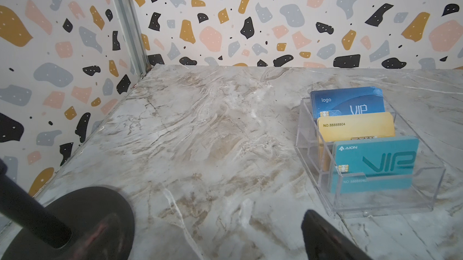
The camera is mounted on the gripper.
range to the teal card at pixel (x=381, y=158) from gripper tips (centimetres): 20.2
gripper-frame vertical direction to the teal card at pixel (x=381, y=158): down
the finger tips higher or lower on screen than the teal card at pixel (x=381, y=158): lower
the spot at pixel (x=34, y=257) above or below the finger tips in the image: below
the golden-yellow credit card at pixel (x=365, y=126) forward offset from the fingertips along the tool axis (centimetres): 12.1
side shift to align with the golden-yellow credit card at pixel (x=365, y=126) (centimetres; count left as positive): -17.8
